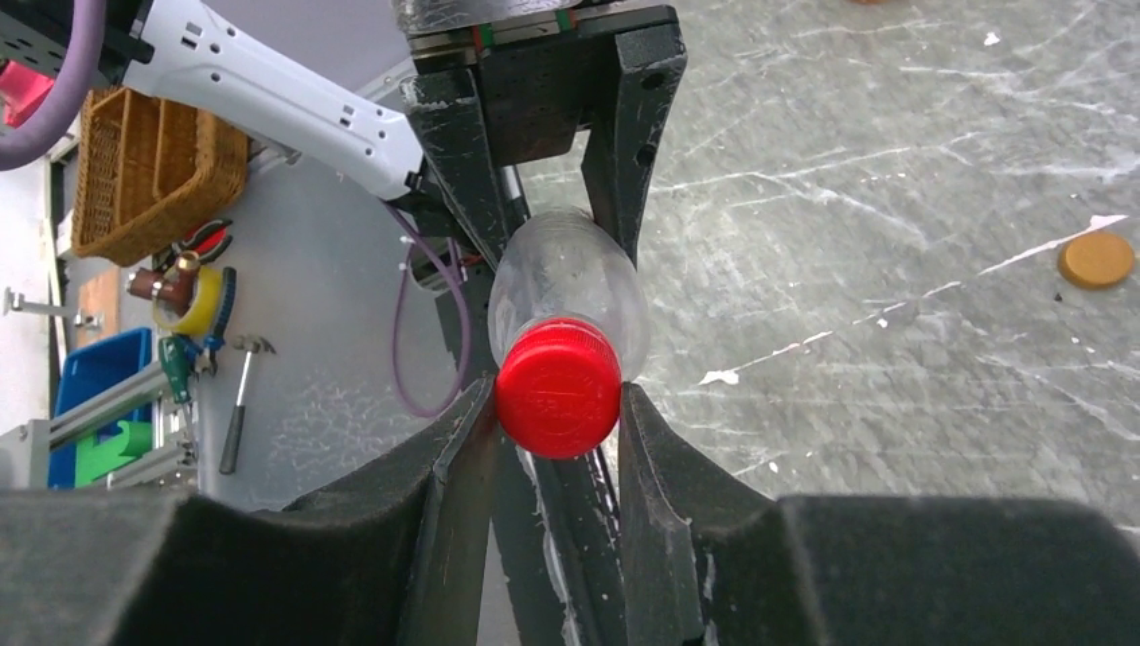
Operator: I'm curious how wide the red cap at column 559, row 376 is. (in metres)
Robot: It's about 0.030 metres across.
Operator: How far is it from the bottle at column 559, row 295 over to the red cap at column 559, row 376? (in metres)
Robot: Close to 0.050 metres.
